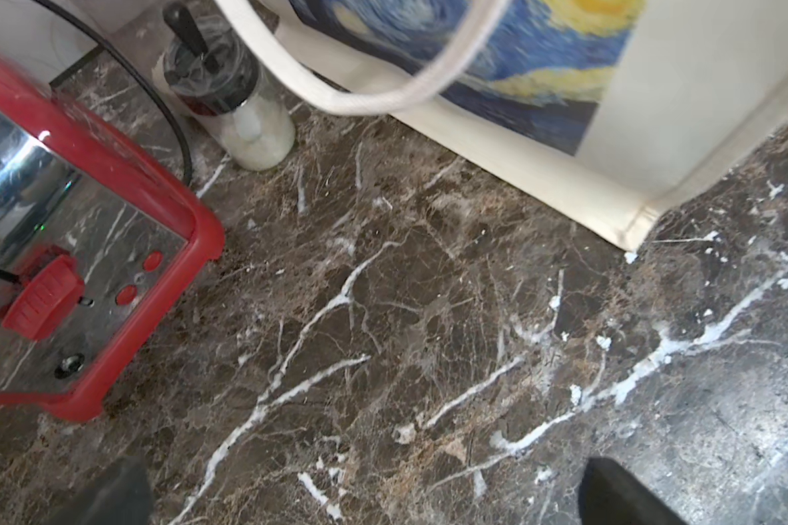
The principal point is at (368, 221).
Give the vector from the gripper fingertips to the small bottle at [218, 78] in millimeters, in the camera frame with x right, y down, z forward.
=> (-99, -143, 205)
